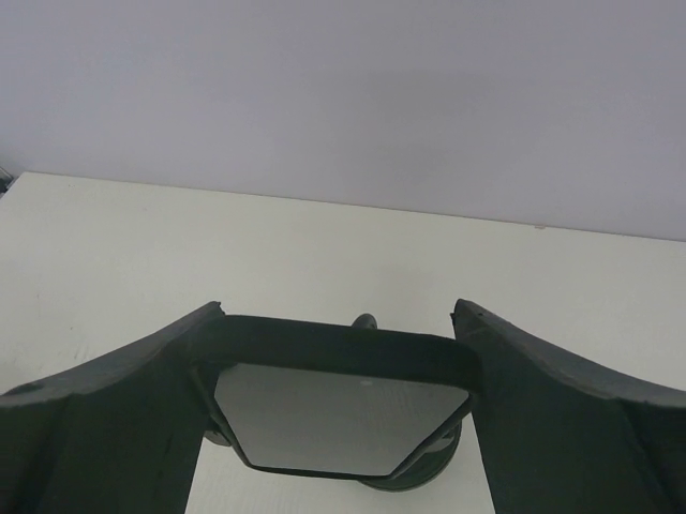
Which of these two is further from the camera: the phone @ <343, 412>, the point at <346, 277>? Answer: That's the point at <346, 277>.
Range to the point at <367, 40>? Answer: Depth: 0.308m.
What distance is the point at <526, 298> from the camera at? Answer: I'd estimate 0.381m.
Let me know the depth of the point at <259, 403>. Answer: Roughly 0.114m.
What's the as-the-crow-flies distance from the point at <244, 411> to the phone @ <343, 412>? Answer: Around 0.029m, point to point.
The point at <80, 323> is how far from the camera? Answer: That's 0.444m.
